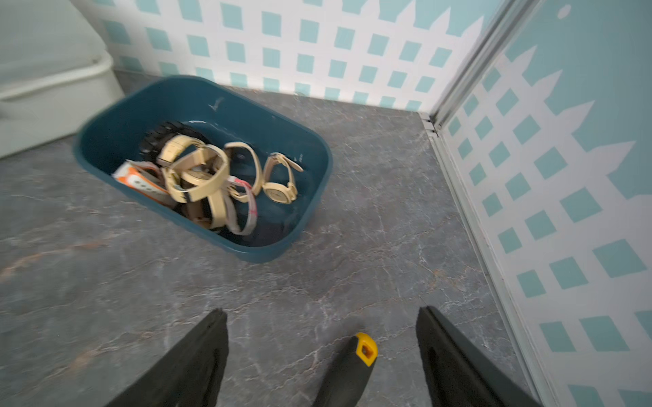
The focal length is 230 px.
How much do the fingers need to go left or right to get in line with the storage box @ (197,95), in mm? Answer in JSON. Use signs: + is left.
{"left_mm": 174}
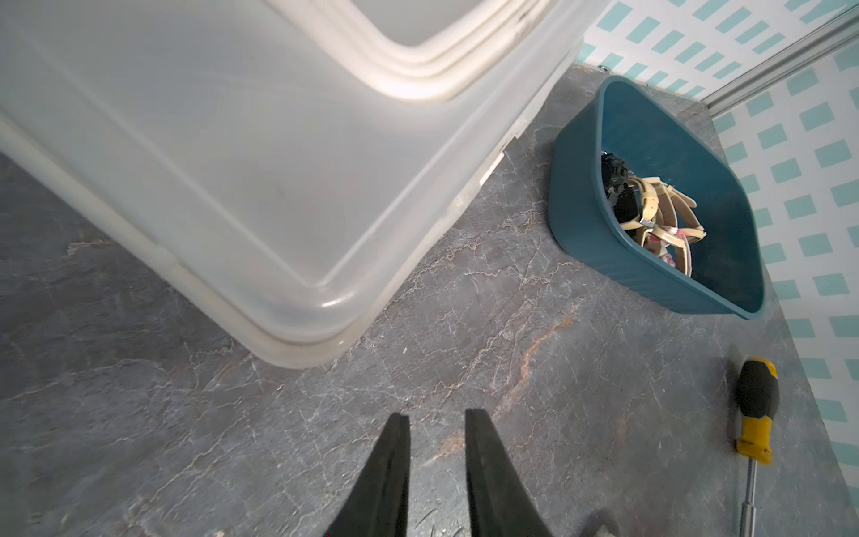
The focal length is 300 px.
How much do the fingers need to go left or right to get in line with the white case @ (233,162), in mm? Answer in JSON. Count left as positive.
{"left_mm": 41}
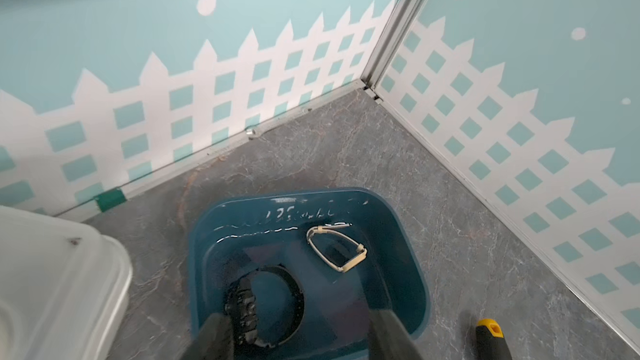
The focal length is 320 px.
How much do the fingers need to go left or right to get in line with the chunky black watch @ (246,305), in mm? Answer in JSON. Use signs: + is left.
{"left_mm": 48}
